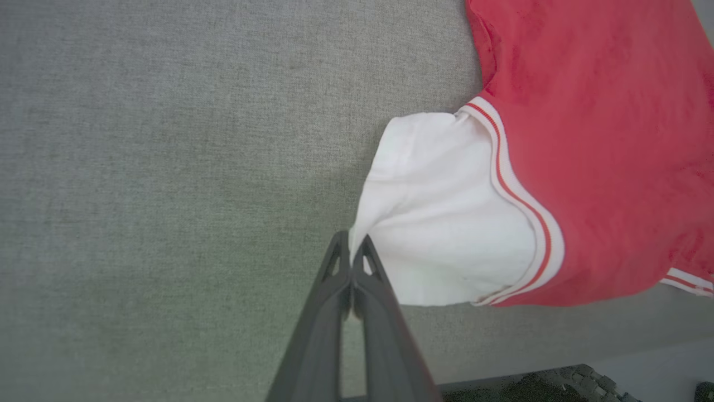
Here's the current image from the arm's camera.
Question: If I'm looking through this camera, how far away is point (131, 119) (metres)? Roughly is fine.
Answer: 0.14 metres

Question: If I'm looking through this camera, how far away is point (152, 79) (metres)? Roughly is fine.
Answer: 0.14 metres

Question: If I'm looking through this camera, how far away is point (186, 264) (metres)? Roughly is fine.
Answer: 0.14 metres

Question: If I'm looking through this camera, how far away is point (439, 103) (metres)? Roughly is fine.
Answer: 0.17 metres

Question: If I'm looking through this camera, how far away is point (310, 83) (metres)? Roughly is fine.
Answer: 0.16 metres

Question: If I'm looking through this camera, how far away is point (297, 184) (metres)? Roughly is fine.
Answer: 0.15 metres

